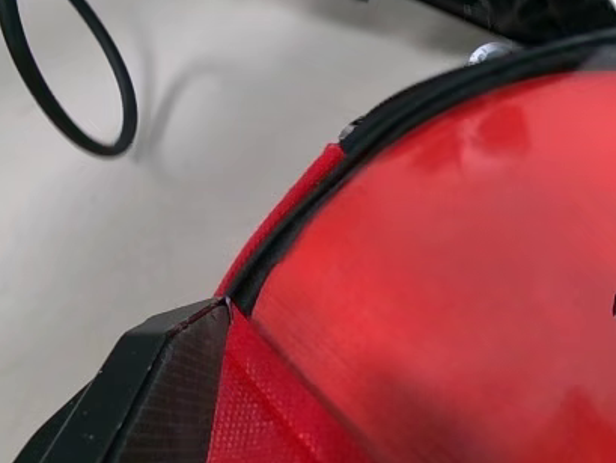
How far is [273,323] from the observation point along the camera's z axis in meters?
0.13

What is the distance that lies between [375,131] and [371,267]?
4.2 cm

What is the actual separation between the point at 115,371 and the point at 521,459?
0.08m

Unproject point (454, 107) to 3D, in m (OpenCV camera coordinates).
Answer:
(0.042, -0.035, 0.167)

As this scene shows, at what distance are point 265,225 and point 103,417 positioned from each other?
0.09m

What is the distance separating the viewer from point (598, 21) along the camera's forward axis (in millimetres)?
176

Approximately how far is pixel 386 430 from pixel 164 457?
0.185ft

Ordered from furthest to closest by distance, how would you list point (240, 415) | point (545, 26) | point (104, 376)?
point (545, 26), point (240, 415), point (104, 376)

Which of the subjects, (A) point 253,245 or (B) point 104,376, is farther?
(A) point 253,245

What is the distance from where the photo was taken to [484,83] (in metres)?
0.17

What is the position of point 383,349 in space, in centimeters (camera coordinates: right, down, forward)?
(1.7, 2.6, 12.8)

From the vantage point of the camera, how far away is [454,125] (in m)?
0.16

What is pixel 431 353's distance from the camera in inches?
5.02

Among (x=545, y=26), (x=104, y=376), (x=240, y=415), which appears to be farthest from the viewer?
(x=545, y=26)

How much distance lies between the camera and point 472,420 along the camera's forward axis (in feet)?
0.38

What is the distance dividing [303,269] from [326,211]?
0.055ft

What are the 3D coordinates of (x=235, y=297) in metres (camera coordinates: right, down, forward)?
(-0.017, 0.016, 0.140)

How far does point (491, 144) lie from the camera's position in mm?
155

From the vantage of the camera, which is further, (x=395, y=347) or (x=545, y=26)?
(x=545, y=26)

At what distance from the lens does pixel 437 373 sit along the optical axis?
0.406ft

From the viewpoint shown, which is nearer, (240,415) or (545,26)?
(240,415)

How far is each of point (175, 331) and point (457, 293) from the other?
7.8cm

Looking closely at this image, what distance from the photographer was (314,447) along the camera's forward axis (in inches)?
4.69
